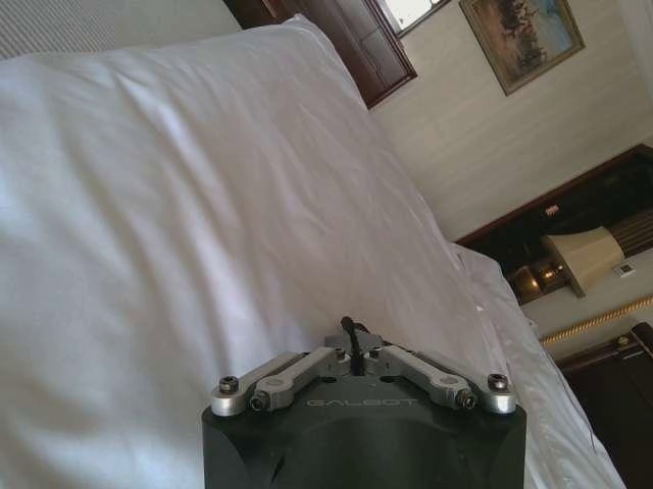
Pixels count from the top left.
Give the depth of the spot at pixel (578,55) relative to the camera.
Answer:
~2.95 m
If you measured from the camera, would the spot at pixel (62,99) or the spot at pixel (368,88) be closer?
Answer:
The spot at pixel (62,99)
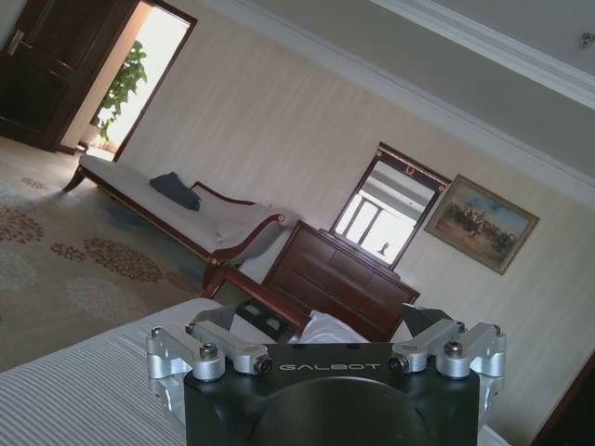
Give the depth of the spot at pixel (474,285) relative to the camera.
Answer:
~3.27 m
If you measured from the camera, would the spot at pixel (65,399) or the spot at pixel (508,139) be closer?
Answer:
The spot at pixel (65,399)
